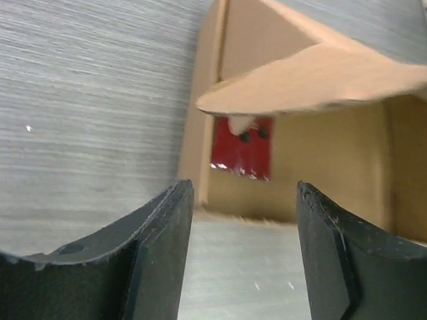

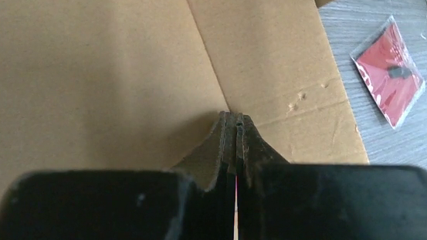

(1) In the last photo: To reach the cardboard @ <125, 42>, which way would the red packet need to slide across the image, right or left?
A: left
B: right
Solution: A
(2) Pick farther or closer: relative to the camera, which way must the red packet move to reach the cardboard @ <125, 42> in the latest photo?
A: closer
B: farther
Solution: A
